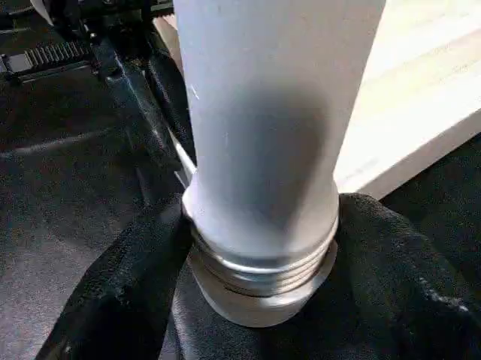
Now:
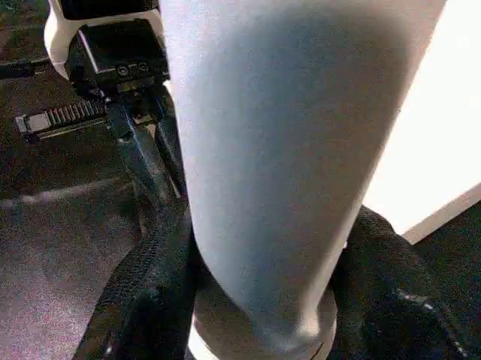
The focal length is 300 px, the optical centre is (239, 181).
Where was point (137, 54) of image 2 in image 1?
out of view
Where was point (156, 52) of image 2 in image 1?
out of view
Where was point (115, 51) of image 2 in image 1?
out of view
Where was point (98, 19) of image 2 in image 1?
out of view
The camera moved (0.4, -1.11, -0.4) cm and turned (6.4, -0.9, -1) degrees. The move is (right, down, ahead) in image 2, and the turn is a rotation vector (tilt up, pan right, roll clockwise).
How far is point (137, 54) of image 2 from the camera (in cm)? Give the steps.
Match in image 1: out of view, so can't triangulate
Depth ≈ 13.5 cm
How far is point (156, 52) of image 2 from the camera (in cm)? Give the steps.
Match in image 1: out of view, so can't triangulate
Depth ≈ 13.9 cm
